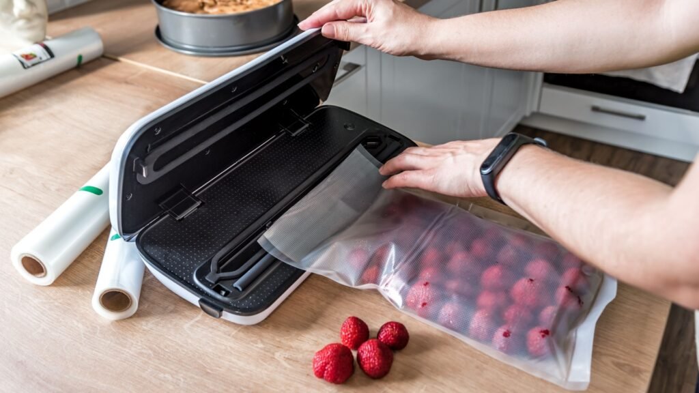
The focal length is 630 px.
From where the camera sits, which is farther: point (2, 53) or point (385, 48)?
point (2, 53)

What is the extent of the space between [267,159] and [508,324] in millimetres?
479

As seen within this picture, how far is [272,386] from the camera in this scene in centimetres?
73

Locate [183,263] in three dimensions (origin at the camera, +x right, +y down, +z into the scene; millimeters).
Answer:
(-223, 90, 843)

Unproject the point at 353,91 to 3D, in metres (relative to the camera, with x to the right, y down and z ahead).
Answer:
(0.01, -0.26, 1.55)

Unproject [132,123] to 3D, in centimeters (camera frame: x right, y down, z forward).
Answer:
(-41, -14, 118)

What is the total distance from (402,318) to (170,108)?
396 mm

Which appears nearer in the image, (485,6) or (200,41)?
(200,41)

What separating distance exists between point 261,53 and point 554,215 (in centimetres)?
81

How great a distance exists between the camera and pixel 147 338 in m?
0.79

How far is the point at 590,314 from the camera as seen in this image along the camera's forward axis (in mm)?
789

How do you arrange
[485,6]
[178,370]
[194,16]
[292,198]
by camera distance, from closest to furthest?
[178,370] < [292,198] < [194,16] < [485,6]

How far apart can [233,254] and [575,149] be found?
6.80ft

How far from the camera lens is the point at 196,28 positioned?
1291mm

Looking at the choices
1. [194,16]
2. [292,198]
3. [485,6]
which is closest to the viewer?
[292,198]

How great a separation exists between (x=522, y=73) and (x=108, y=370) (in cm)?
210

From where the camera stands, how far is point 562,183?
72cm

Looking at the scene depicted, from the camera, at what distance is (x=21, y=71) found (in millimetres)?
1266

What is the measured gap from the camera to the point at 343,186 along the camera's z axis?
985 mm

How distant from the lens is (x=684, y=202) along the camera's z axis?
1.92 feet

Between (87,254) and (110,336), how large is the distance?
7.1 inches

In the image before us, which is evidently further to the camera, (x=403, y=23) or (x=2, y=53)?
(x=2, y=53)

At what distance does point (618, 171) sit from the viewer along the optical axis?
2.31 ft
